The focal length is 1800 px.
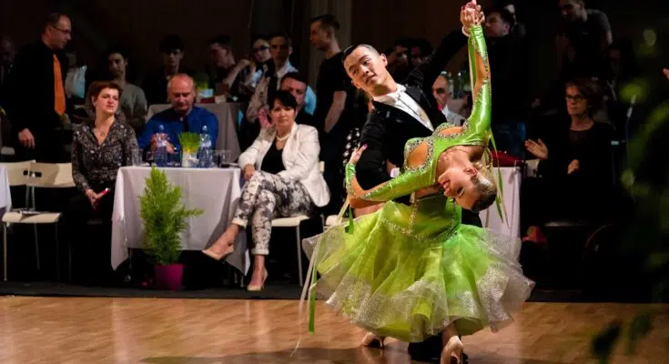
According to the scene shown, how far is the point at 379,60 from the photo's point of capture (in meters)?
6.13

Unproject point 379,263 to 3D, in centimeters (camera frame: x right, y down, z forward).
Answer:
(15, 28, 612)

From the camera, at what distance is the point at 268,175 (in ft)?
35.5

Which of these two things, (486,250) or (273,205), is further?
(273,205)

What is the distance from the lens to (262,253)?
34.7ft

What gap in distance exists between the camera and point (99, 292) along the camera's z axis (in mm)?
10353

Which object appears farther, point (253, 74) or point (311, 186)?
point (253, 74)

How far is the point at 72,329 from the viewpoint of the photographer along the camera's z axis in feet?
26.1

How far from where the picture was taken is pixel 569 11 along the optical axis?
12.3 m

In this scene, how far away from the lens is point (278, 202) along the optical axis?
10887mm

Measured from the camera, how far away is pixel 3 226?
11.9 metres

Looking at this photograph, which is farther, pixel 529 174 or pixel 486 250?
pixel 529 174

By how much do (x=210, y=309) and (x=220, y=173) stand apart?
1788 mm

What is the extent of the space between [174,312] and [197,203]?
198cm

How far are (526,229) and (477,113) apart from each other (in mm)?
5129

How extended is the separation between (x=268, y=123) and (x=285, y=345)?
14.9ft

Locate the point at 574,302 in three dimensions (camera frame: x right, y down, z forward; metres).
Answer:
(1.24, 0.62, 9.32)

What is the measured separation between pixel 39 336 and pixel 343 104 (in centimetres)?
462

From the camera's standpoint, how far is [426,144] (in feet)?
19.2

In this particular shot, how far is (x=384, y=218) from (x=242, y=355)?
3.01 feet

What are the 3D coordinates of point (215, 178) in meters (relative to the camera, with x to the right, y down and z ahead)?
(-0.71, -0.02, 10.81)

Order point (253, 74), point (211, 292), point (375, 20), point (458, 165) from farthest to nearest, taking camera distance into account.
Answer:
point (375, 20) → point (253, 74) → point (211, 292) → point (458, 165)

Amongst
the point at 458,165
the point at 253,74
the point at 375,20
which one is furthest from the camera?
the point at 375,20
